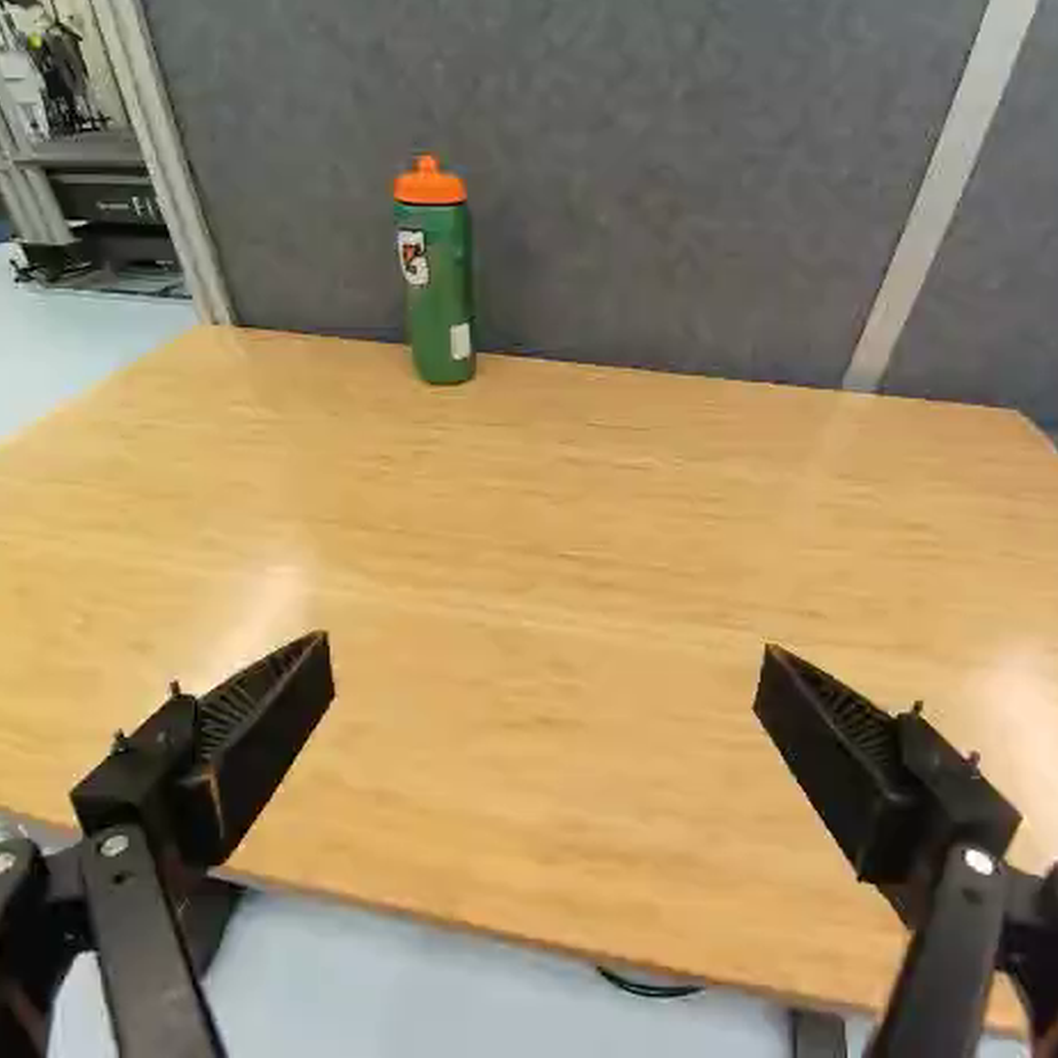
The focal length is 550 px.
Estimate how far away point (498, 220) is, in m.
0.630
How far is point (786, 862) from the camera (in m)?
0.263
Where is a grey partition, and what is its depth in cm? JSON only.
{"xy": [708, 166], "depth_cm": 56.1}
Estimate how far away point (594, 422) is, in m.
0.579
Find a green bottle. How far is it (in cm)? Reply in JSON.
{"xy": [436, 280], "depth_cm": 55.6}
